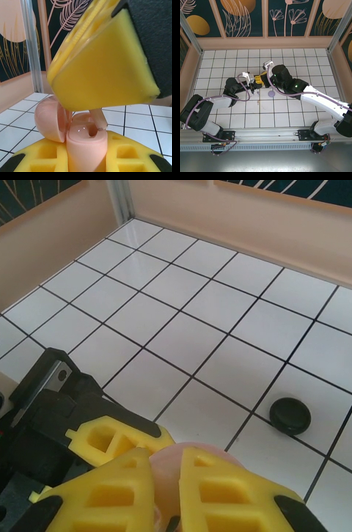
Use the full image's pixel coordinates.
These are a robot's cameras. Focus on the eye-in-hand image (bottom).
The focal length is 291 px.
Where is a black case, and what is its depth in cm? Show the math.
Position in the image: (290, 415)
Opposite edges: (281, 432), (298, 399)
Apparent span = sqrt((298 - 281)^2 + (432 - 399)^2) = 37 px
Real span ≈ 4.8 cm
Distance from the camera = focal length * real span / apparent span = 291 * 4.8 / 37 = 37.8 cm
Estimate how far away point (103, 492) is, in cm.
7.1
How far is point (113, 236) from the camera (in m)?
0.70
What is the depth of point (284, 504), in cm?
5.9
